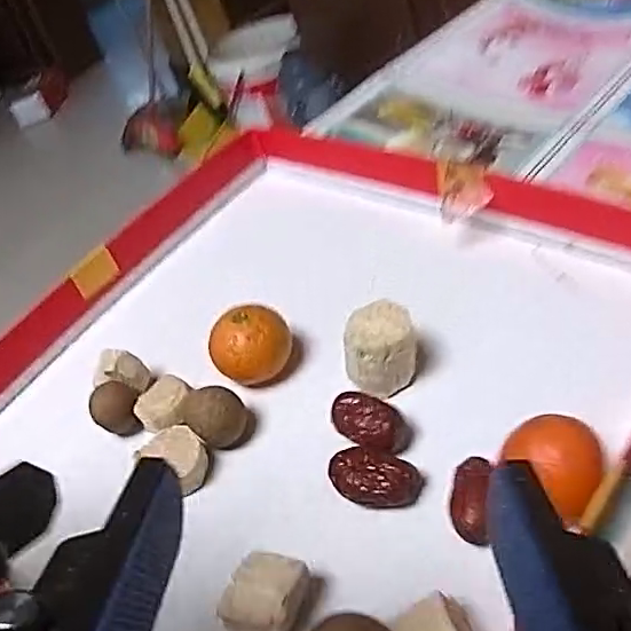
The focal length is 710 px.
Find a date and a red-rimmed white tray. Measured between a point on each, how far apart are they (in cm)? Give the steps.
Date: at (371, 479), depth: about 22.3 cm
Red-rimmed white tray: at (555, 298), depth: about 27.7 cm
Difference in the image plane: about 9.7 cm
Depth difference = 27.7 - 22.3 = 5.4 cm
Straight-line distance = sqrt(difference in the image plane^2 + depth difference^2) = sqrt(9.7^2 + 5.4^2) = 11.1 cm
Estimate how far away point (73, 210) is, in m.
2.210
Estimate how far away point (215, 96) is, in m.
2.152
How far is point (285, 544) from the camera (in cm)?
22.4
